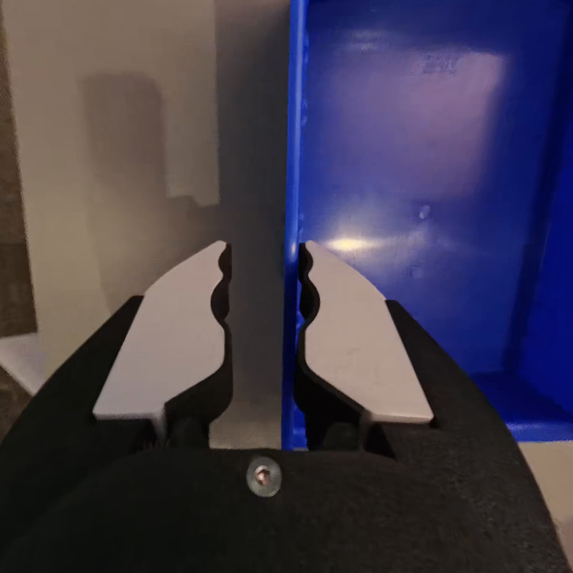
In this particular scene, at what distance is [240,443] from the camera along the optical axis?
26.2 centimetres

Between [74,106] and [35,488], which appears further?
[74,106]

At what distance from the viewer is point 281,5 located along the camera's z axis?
170mm

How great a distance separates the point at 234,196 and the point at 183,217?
0.126ft

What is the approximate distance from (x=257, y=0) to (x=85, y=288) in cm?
21.8

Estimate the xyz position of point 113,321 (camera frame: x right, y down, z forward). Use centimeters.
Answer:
(-4.8, 0.9, 8.2)

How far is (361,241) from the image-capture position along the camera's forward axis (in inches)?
8.62

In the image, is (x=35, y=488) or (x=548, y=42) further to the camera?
(x=548, y=42)

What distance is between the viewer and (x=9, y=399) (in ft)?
3.313

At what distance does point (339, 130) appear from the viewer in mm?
195

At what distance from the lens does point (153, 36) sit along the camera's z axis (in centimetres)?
16.8

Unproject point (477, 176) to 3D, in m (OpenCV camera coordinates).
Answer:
(0.131, -0.078, 0.213)

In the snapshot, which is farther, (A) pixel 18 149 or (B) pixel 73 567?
(A) pixel 18 149

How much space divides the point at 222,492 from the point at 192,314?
4.7cm

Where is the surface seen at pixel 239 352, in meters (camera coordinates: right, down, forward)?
(-0.038, 0.050, 0.236)

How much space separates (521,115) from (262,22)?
18.0 cm

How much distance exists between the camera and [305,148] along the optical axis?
0.196 m

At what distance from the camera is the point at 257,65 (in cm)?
17.9

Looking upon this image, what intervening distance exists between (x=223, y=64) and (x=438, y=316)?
23.2 cm

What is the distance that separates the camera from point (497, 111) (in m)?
0.201
